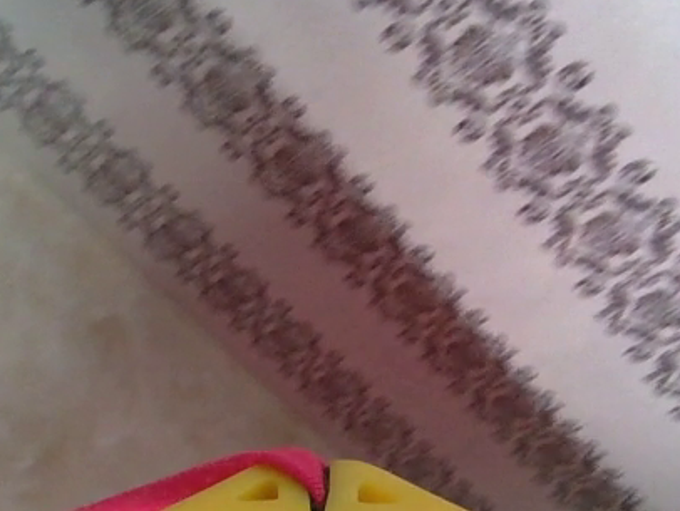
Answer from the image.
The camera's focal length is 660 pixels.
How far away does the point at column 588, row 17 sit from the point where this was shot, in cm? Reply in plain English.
Measured from the camera, the point at column 588, row 17 is 27.7 cm away.
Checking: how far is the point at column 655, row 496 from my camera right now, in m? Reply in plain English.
The point at column 655, row 496 is at a depth of 0.494 m.
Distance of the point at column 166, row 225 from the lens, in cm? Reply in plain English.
The range from the camera to the point at column 166, row 225 is 47.5 cm.
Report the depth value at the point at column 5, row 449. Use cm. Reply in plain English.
The distance from the camera to the point at column 5, row 449 is 42.2 cm.
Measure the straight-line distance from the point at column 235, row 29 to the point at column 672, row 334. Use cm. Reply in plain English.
Measured in 3D, the distance from the point at column 235, row 29 to the point at column 672, row 334 is 29.6 cm.
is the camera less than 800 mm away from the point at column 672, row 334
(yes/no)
yes
